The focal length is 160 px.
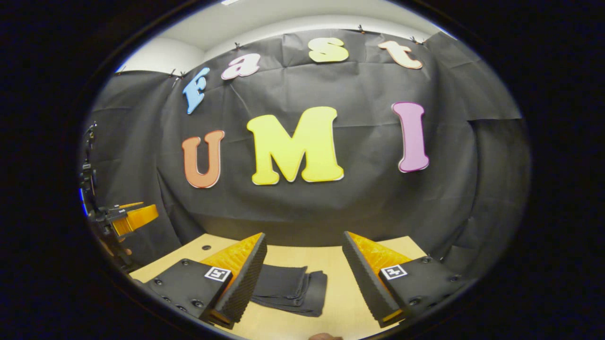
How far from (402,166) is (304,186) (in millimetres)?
426

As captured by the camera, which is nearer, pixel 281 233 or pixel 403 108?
pixel 403 108

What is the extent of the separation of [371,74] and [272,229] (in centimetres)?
98.7

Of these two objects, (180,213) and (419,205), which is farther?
(180,213)

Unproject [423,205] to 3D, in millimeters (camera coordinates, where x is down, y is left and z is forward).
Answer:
(172, -585, 551)

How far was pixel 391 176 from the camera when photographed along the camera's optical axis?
0.555 m

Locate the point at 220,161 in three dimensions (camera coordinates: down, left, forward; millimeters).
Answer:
(-68, 410, 675)

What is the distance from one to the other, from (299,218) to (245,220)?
11.09 inches

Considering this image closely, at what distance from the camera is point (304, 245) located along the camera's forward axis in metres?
0.697

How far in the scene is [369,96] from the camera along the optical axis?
1.767 feet

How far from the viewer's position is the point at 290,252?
2.172 feet

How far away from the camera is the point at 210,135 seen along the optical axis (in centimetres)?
66.9

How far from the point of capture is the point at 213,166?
68.2 cm

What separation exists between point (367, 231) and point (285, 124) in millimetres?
667

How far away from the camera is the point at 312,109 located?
582 millimetres

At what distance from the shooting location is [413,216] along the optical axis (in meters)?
0.575

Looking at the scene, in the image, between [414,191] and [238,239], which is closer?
[414,191]
